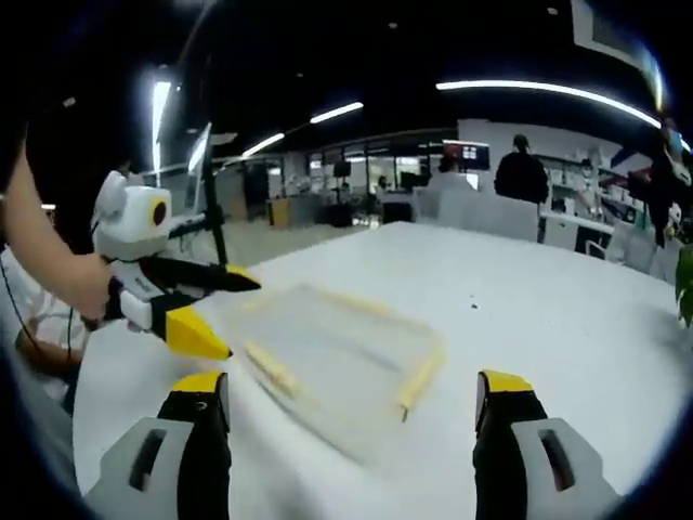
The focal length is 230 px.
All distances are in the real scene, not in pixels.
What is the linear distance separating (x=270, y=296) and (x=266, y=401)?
24.1 cm

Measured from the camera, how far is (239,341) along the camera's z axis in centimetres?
27.5

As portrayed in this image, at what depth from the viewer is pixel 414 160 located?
4.50 metres

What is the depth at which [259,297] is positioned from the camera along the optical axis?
400 mm

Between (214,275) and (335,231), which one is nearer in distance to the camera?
(214,275)

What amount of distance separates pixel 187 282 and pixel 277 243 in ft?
12.09

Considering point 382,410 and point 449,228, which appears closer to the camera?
point 382,410

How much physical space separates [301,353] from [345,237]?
0.58 meters

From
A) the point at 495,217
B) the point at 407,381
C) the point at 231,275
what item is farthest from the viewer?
the point at 495,217

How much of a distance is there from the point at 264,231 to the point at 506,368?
472.7 centimetres

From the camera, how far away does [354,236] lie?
816mm

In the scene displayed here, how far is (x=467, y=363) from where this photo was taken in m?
0.22

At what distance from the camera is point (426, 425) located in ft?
0.51

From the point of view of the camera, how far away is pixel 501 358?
0.21 m

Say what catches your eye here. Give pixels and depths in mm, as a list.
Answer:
- container (336, 358): 249 mm

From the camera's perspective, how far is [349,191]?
189.74 inches

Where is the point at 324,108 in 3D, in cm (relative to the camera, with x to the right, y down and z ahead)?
(-54.3, -320.3, 386.1)

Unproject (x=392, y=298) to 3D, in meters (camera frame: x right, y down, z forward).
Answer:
(0.070, 0.055, 0.377)
